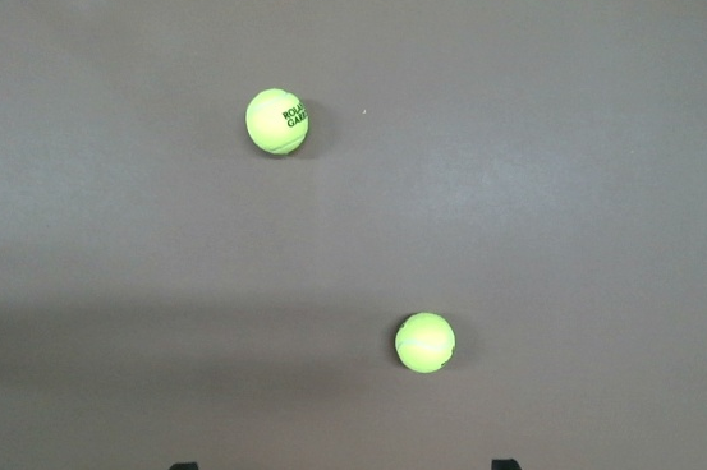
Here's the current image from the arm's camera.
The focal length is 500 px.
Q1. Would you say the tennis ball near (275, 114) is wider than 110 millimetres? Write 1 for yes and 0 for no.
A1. 0

